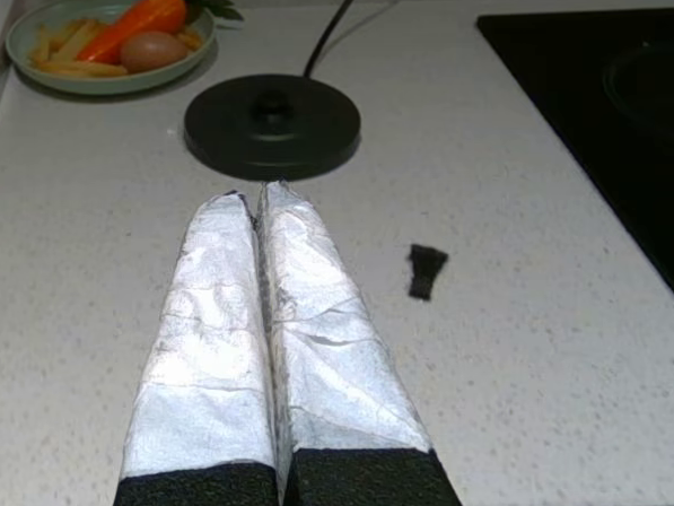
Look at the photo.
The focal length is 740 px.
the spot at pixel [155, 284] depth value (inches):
18.3
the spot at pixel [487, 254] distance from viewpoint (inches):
20.4
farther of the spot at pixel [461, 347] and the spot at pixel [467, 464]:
spot at pixel [461, 347]
